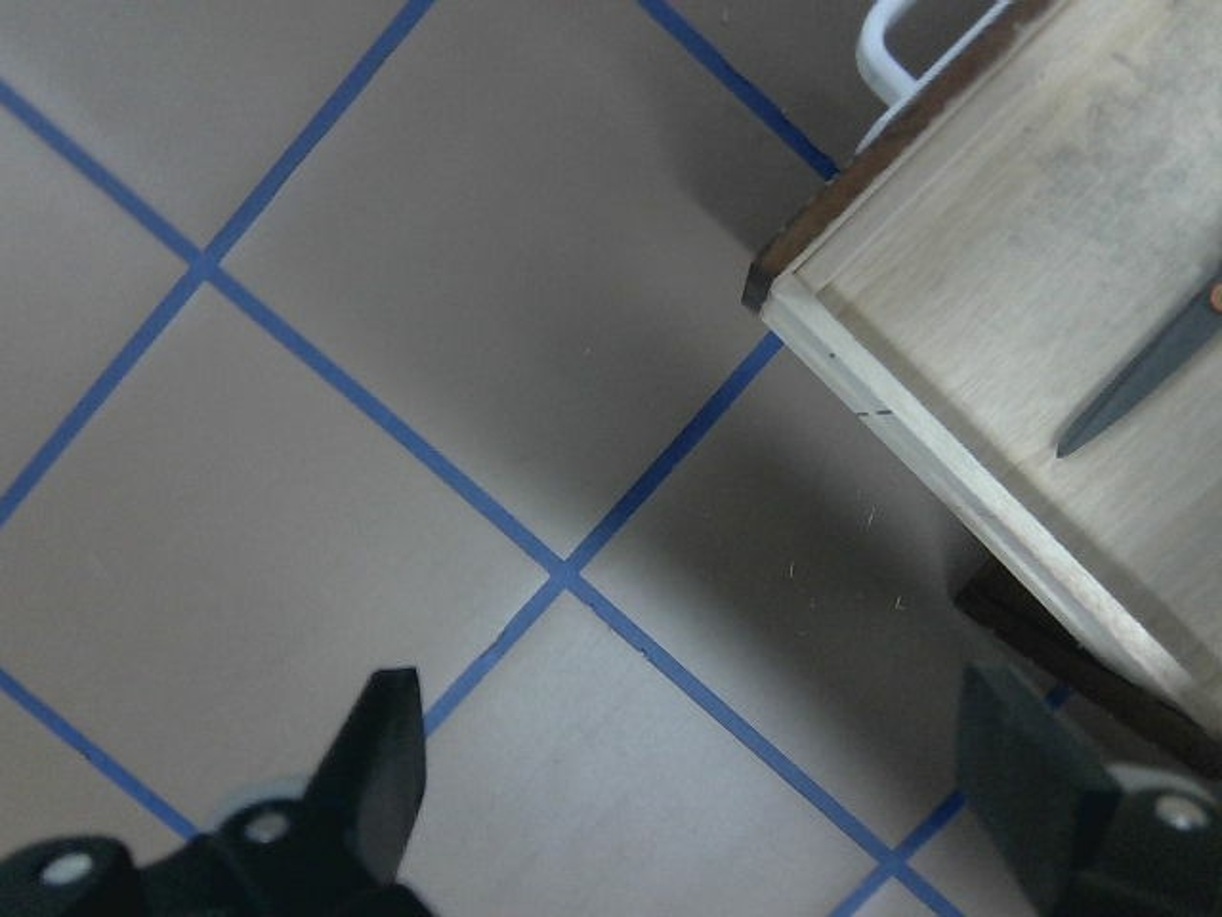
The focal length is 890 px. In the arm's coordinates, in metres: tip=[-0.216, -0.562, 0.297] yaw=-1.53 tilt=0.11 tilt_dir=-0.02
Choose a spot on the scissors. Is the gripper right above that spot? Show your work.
Scissors: at (1104, 409)
Going straight down, the gripper lands at: (659, 473)
Offset right in the picture: about 0.159 m
Offset up in the picture: about 0.036 m
Picture right, in the arm's axes = (cos(yaw), sin(yaw)) = (cos(-1.53), sin(-1.53)) = (0.041, -0.999)
Picture up, in the arm's axes = (-sin(yaw), cos(yaw)) = (0.999, 0.041)
Move = offset right * picture right + offset up * picture up = 0.159 * (0.041, -0.999) + 0.036 * (0.999, 0.041) = (0.042, -0.157) m
Target = tip + move = (-0.216, -0.562) + (0.042, -0.157) = (-0.174, -0.719) m
Distance to move = sqrt(0.042^2 + (-0.157)^2) = 0.163 m
Lined up (within 0.02 m)? 0.163 >= 0.02, so no
